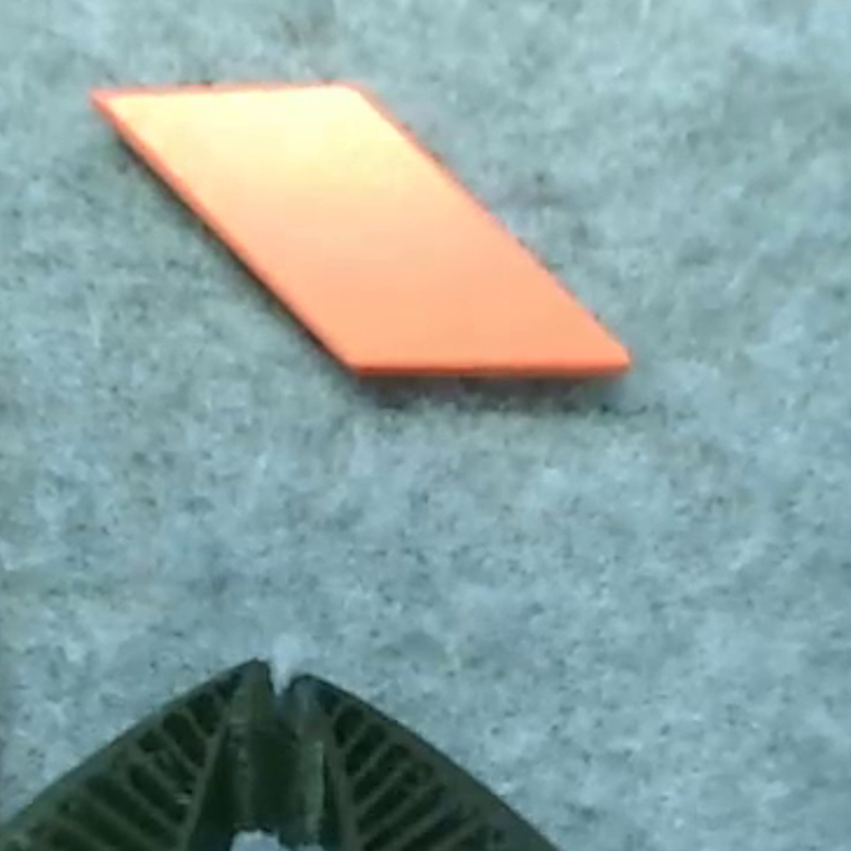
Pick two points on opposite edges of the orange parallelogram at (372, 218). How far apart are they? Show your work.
Physical span ≈ 2.6 cm
Opposite edges: (286, 307), (433, 156)
Span in pixels = √((433 − 286)² + (307 − 156)²) = 211 px
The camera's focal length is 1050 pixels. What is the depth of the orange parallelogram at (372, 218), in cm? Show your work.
Depth = focal length × physical span ÷ span in pixels = 1050 × 2.6 ÷ 211 = 12.9 cm
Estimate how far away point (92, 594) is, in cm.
14.4
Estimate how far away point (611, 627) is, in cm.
13.8
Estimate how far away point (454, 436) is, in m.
0.139
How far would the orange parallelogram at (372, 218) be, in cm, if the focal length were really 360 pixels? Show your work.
Depth = focal length × physical span ÷ span in pixels = 360 × 2.6 ÷ 211 = 4.4 cm
